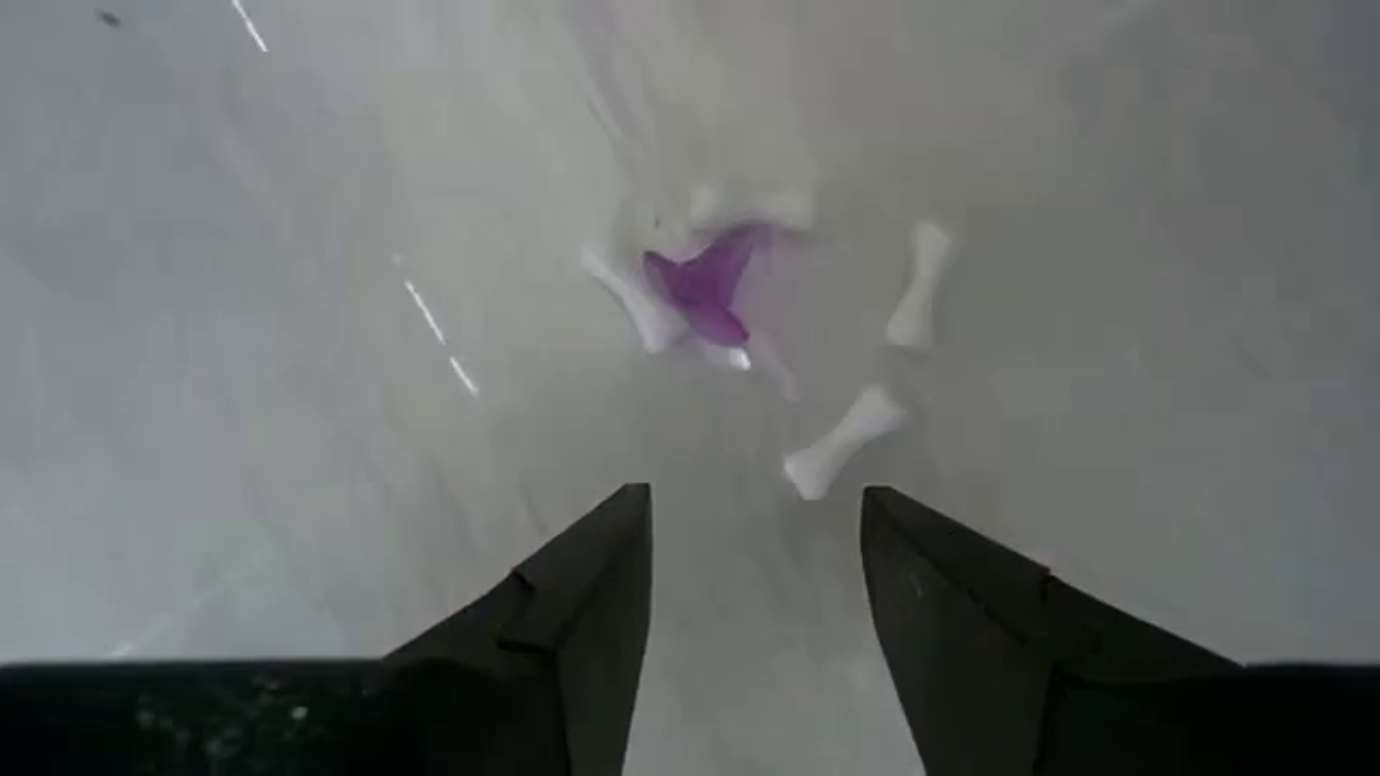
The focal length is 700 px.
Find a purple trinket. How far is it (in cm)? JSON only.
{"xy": [708, 285], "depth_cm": 13.5}
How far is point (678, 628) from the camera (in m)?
0.132
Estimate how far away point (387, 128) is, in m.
0.137
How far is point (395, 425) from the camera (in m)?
0.134
